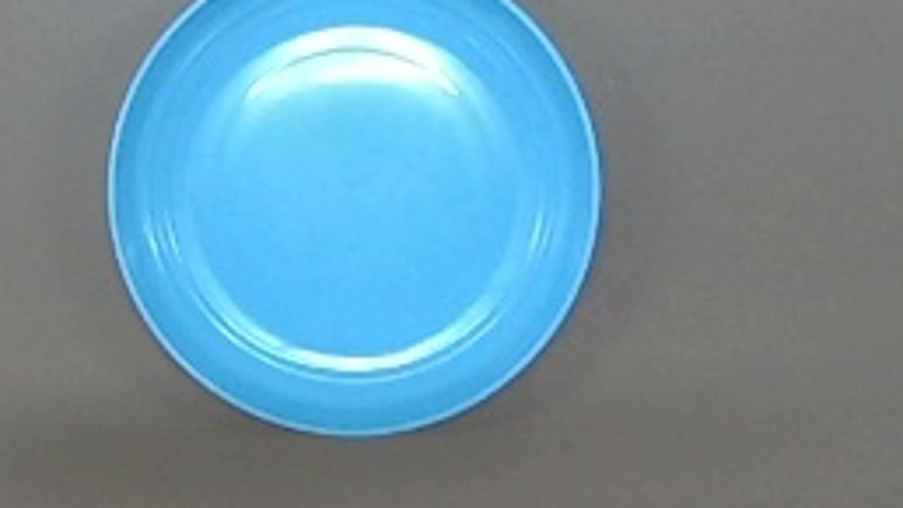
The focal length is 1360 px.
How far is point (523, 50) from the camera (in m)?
0.543
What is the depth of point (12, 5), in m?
0.565
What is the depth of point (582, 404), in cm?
57.4
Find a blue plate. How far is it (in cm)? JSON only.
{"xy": [358, 187], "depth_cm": 56.4}
